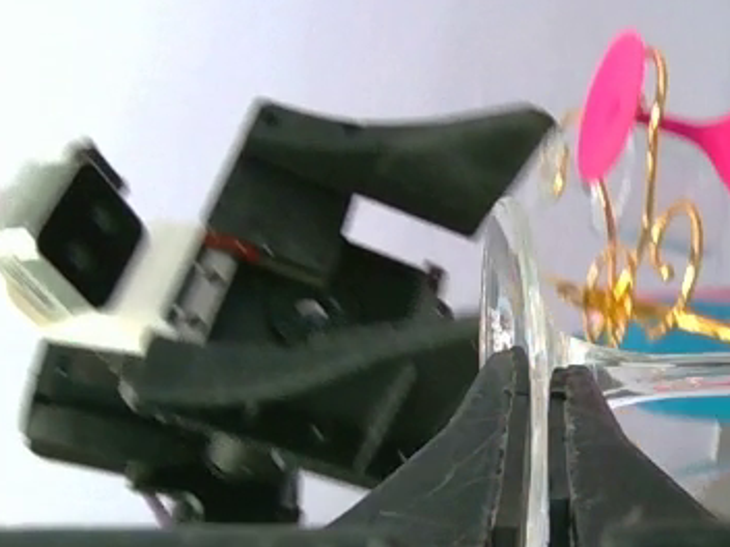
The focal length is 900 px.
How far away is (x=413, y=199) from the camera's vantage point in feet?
1.133

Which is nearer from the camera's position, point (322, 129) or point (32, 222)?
point (32, 222)

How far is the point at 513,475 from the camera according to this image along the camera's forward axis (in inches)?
3.71

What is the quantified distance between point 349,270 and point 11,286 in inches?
4.42

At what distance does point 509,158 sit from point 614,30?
0.738m

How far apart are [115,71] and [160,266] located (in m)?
0.601

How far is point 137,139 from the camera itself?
0.883m

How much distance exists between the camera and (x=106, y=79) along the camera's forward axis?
0.883m

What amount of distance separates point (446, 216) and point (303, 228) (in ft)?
0.174

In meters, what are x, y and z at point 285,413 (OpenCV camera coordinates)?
(-0.023, 0.044, 0.293)

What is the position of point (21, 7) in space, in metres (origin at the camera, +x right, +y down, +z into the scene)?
(-0.295, -0.236, 0.875)

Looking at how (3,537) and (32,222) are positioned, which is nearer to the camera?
(3,537)

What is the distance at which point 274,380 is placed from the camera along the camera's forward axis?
0.280 meters

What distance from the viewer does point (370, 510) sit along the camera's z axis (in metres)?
0.088

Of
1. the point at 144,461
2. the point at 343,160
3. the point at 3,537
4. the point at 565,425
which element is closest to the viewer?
the point at 3,537

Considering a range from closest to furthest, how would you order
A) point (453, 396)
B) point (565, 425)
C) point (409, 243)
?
1. point (565, 425)
2. point (453, 396)
3. point (409, 243)

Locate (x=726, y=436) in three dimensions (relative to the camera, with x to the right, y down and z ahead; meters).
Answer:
(0.363, 0.165, 0.852)

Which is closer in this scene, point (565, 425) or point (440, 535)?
point (440, 535)

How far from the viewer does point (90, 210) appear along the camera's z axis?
32.6 centimetres

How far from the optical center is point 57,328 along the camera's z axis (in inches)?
13.43

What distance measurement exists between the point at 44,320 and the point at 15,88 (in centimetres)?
59.0

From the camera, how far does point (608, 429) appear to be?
10.7cm

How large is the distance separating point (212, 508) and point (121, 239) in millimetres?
140
